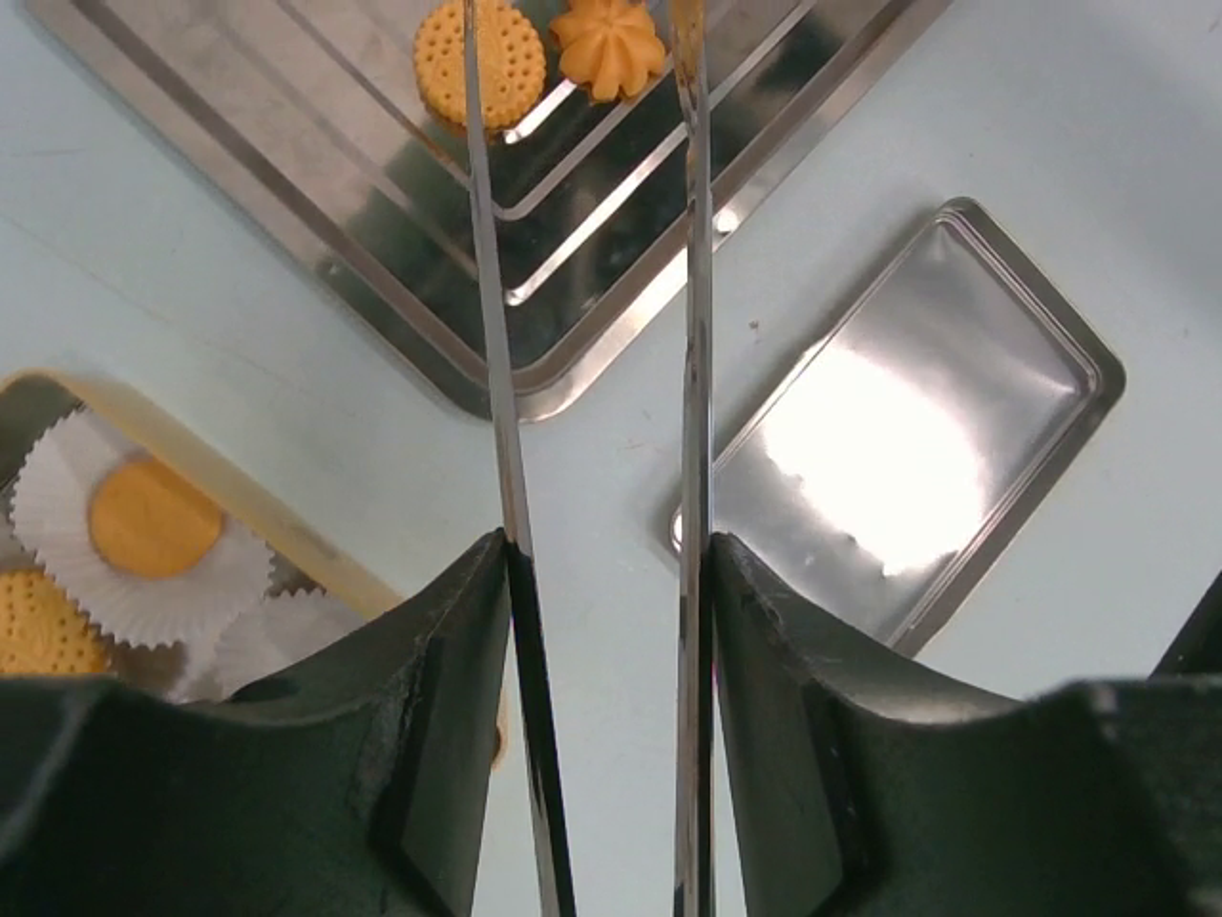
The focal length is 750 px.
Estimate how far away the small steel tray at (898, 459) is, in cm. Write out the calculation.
Real span ~ 12.1 cm
Edge pixels: (818, 342), (1027, 518)
Span in pixels = sqrt((1027 - 818)**2 + (518 - 342)**2) = 273 px
Depth = focal length * real span / span in pixels = 750 * 12.1 / 273 = 33.2 cm
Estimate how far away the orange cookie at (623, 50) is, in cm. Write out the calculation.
Real span ~ 4.0 cm
Edge pixels: (562, 50), (663, 50)
Span in pixels = 663 - 562 = 101 px
Depth = focal length * real span / span in pixels = 750 * 4.0 / 101 = 29.7 cm
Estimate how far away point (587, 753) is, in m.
0.297
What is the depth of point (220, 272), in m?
0.273
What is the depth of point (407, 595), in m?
0.285
